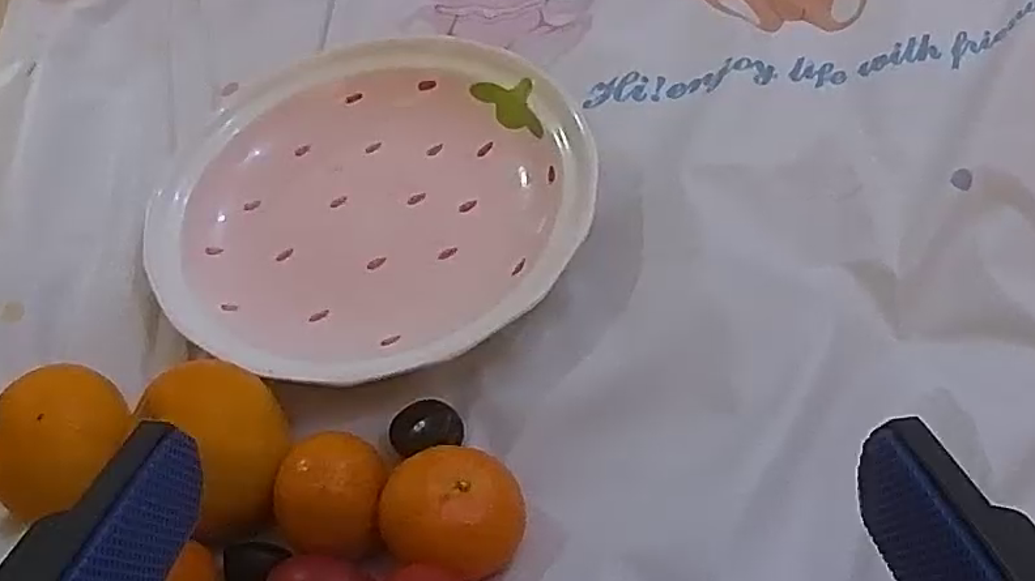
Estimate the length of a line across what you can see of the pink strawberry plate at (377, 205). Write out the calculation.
Real size ≈ 19.6 cm
Edges: (148, 275), (592, 146)
Size in pixels = √((592 − 148)² + (275 − 146)²) = 462 px
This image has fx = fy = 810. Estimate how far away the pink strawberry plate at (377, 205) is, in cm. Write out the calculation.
Distance from the camera = focal length × real size ÷ size in pixels = 810 × 19.6 ÷ 462 = 34.4 cm
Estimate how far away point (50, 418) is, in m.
0.230
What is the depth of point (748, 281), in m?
0.286
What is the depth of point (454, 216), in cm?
35.1
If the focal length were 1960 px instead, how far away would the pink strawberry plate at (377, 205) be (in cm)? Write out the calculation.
Distance from the camera = focal length × real size ÷ size in pixels = 1960 × 19.6 ÷ 462 = 83.2 cm
